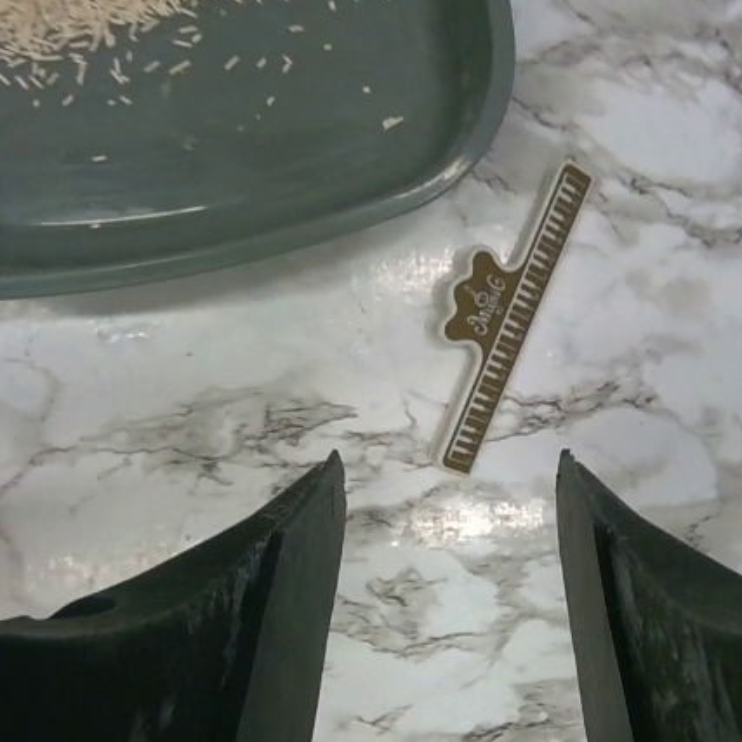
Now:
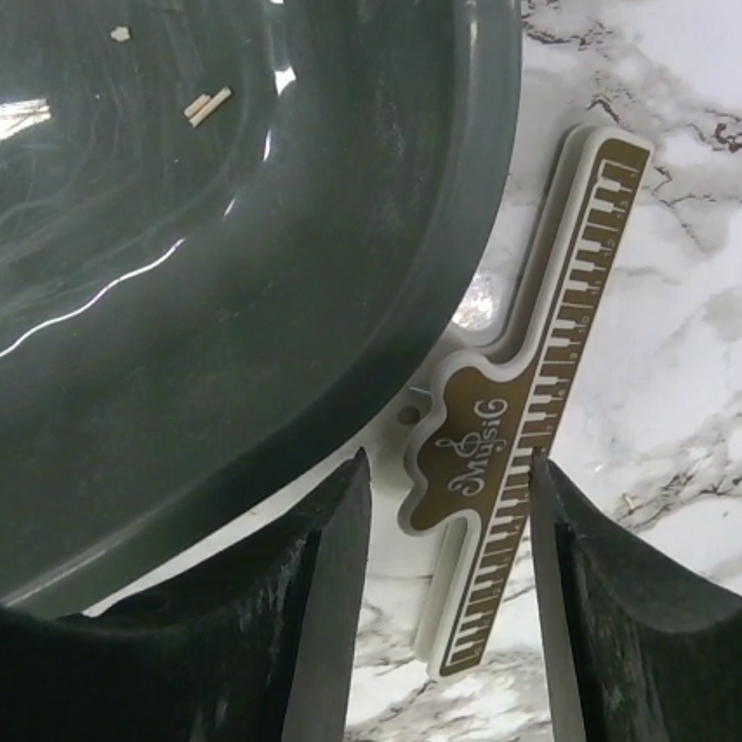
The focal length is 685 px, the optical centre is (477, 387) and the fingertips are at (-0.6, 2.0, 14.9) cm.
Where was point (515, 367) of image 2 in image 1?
[511, 266]
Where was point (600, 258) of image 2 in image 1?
[562, 224]
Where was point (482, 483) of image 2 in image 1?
[486, 330]
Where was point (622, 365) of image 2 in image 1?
[575, 299]
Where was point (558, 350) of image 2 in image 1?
[536, 268]
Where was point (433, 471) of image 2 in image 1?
[460, 304]
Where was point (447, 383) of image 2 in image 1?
[474, 256]
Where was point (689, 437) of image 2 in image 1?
[615, 357]
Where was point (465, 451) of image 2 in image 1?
[479, 301]
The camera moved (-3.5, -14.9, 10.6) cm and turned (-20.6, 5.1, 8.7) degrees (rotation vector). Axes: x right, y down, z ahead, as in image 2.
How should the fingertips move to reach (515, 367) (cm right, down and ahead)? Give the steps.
Match in image 1: (511, 266)
Lens distortion: small
Without the rotation = (511, 266) rotated by (20.6, -5.1, -8.7) degrees = (408, -17)
Parallax in y = -17 - 367 = -384 px
Pixels from centre = -17 - 387 = -404 px
Depth = (focal length × move down - pixels from centre × move ahead) / parallax = (685 × (-14.9) - (-404) × 10.6) / (-384) = (-10206.5 - (-4282.4)) / (-384) = -5924.1 / (-384) = 15.4 cm
Right of the camera = (x - centre x) × depth / focal length = (515 - 477) × 15.4 / 685 = 0.9 cm
Down from the camera = (y - centre y) × depth / focal length = (367 - 387) × 15.4 / 685 = -0.4 cm
From the fingertips = (right, down, depth) - fingertips = (0.9, -0.4, 15.4) - (-0.6, 2.0, 14.9) = (1.5, -2.4, 0.5) cm
Between the fingers? no
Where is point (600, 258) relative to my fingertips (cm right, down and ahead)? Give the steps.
Match in image 1: (562, 224)
Lens distortion: small
Without the rotation = (562, 224) rotated by (20.6, -5.1, -8.7) degrees = (459, -81)
Parallax in y = -81 - 258 = -339 px
Pixels from centre = -81 - 387 = -468 px
Depth = (focal length × move down - pixels from centre × move ahead) / parallax = (685 × (-14.9) - (-468) × 10.6) / (-339) = (-10206.5 - (-4960.8)) / (-339) = -5245.7 / (-339) = 15.5 cm
Right of the camera = (x - centre x) × depth / focal length = (600 - 477) × 15.5 / 685 = 2.8 cm
Down from the camera = (y - centre y) × depth / focal length = (258 - 387) × 15.5 / 685 = -2.9 cm
From the fingertips = (right, down, depth) - fingertips = (2.8, -2.9, 15.5) - (-0.6, 2.0, 14.9) = (3.4, -4.9, 0.6) cm
Between the fingers? no
